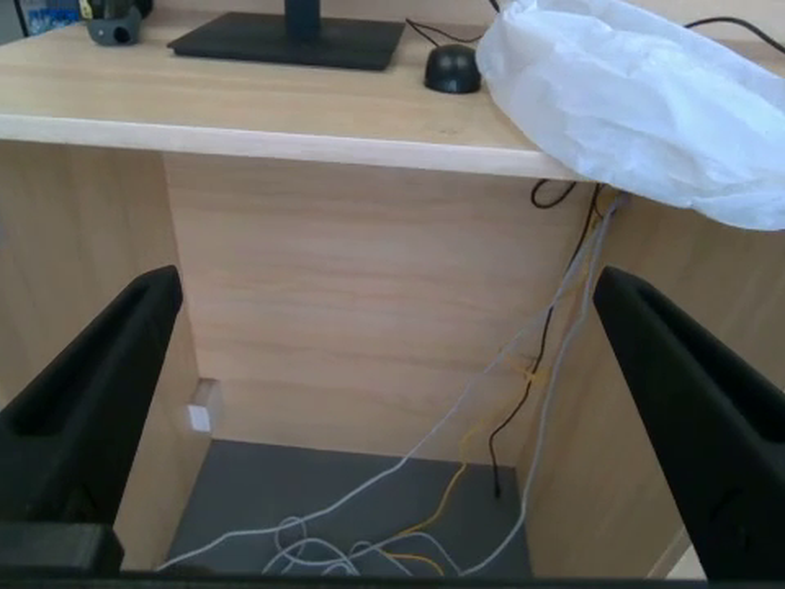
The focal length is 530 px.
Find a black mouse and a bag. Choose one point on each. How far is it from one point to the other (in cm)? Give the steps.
Black mouse: at (453, 74), depth ≈ 46.7 cm
Bag: at (725, 139), depth ≈ 29.0 cm
Offset in the image plane ≈ 16.2 cm
Depth offset = 46.7 − 29.0 = 17.7 cm
Straight-line distance = √(offset in the image plane² + depth offset²) = √(16.2² + 17.7²) = 24.0 cm
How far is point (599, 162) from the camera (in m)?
0.318
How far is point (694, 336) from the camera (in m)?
0.105
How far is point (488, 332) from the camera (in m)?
1.008
